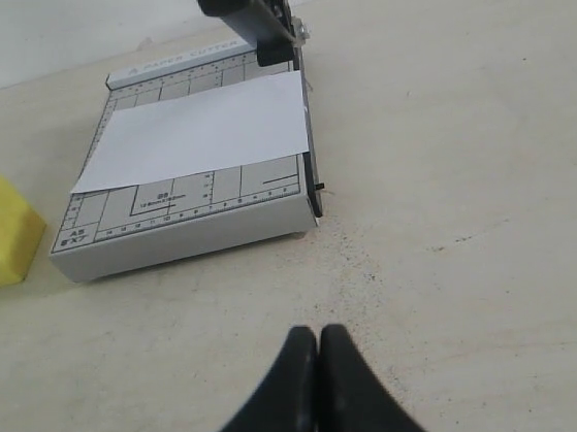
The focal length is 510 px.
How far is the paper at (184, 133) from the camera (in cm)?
41.5
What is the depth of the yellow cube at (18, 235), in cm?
40.7
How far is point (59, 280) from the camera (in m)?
0.377
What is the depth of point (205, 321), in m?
0.317
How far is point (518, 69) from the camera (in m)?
0.405
